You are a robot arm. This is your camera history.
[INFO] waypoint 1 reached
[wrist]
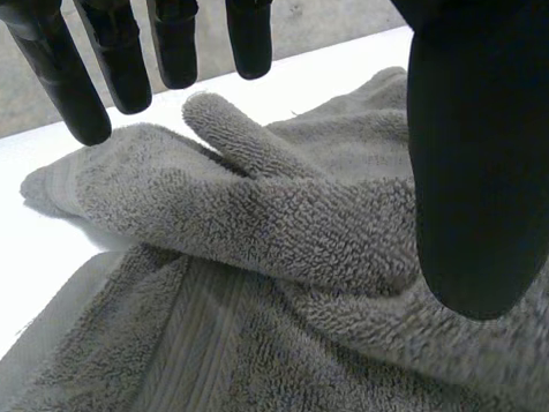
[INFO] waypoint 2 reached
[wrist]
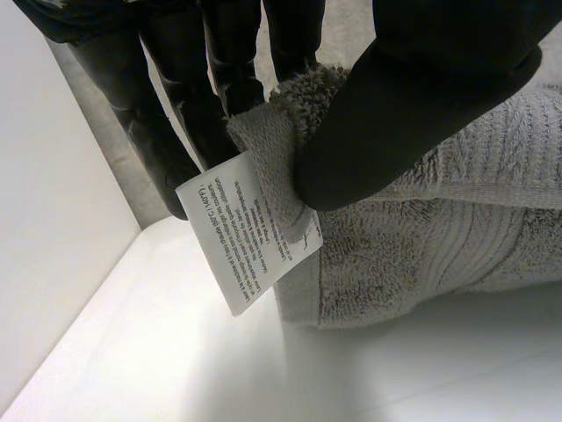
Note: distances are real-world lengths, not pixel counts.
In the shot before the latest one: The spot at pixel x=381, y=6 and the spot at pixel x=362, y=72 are 299 mm apart.
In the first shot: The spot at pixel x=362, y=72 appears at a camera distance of 633 mm.
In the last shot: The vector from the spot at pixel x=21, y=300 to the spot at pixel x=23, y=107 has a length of 267 mm.
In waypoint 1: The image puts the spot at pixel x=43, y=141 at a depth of 607 mm.
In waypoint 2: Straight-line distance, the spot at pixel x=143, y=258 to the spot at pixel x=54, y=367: 210 mm.
